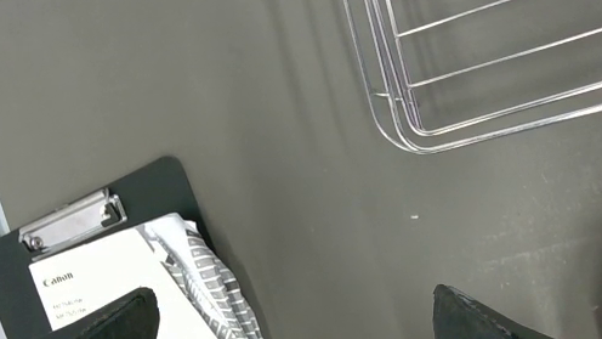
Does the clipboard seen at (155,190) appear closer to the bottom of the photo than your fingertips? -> No
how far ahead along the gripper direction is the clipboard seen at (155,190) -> 17.0 cm
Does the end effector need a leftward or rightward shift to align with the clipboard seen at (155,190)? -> Left
